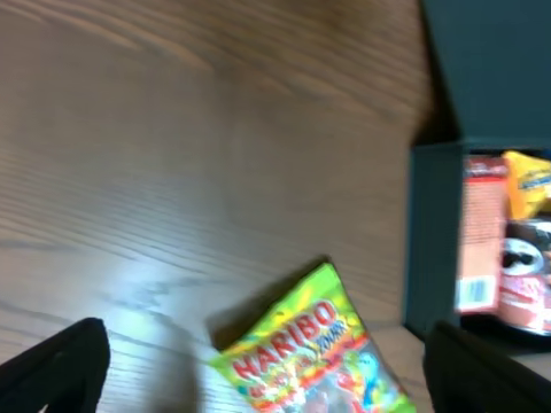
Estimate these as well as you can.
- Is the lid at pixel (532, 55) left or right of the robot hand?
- Right.
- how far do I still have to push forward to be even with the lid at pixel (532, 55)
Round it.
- 12 in.
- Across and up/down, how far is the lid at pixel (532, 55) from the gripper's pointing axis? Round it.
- Right by 10 in / up by 2 in.
